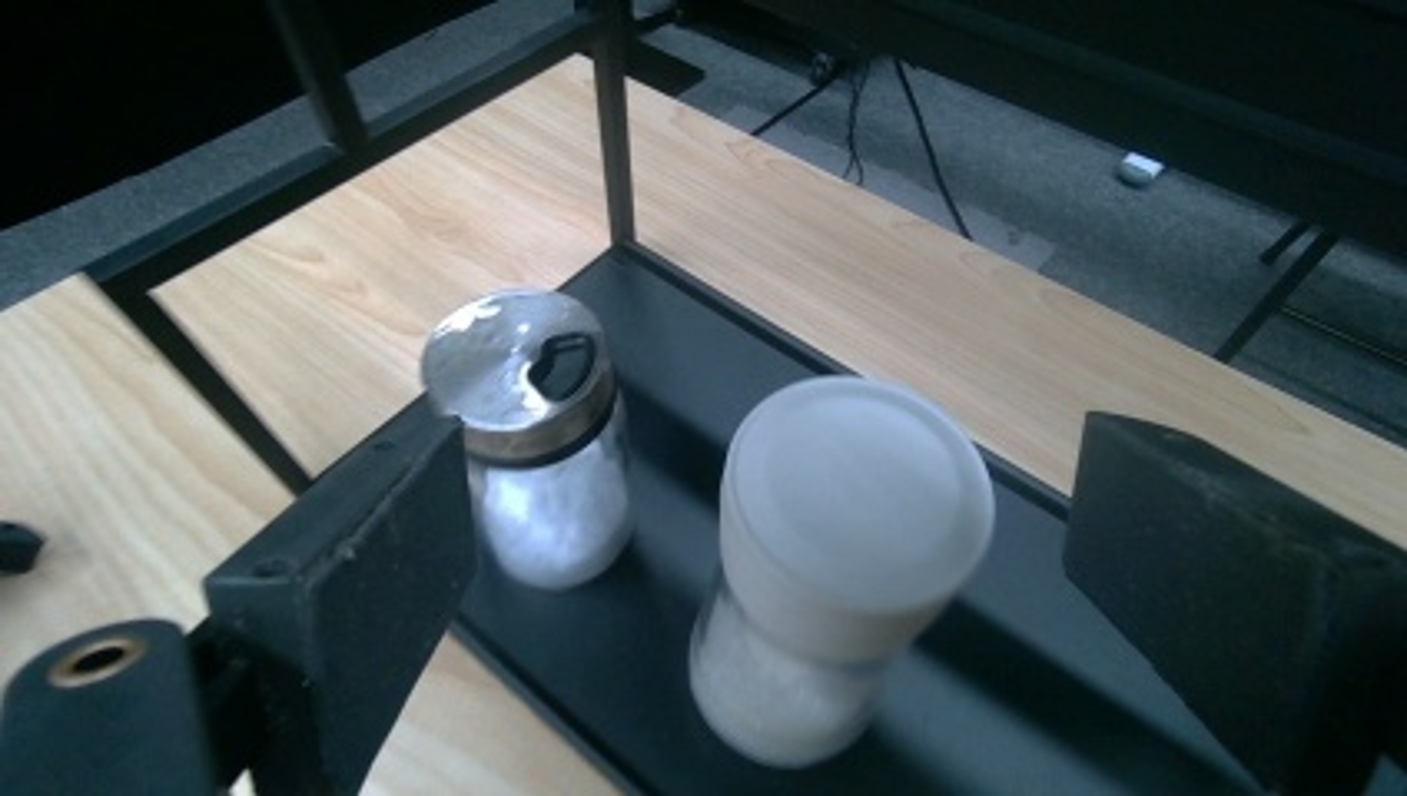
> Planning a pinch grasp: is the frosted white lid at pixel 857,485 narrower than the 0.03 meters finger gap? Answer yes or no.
No
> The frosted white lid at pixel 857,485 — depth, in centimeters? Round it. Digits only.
15
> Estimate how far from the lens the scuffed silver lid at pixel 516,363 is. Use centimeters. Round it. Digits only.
20
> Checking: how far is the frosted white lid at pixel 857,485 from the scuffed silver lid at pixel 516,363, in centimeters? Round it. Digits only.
10
